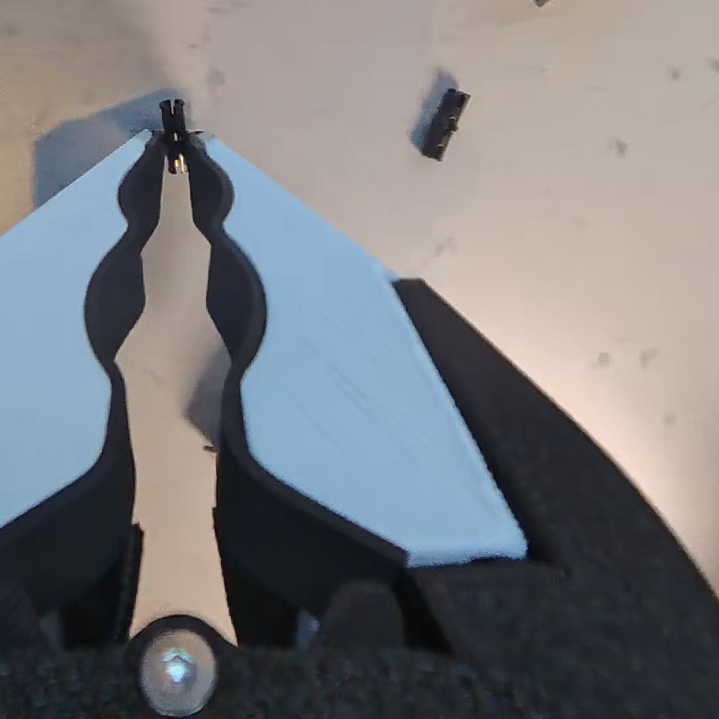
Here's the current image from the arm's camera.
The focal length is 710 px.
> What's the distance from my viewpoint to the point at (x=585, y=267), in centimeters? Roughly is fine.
19 centimeters
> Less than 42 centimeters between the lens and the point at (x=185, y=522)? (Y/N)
Y
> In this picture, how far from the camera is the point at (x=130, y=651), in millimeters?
56 millimeters
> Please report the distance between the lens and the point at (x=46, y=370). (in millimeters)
77 millimeters
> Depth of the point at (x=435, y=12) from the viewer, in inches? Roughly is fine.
6 inches
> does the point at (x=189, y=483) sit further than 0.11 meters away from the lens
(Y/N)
Y
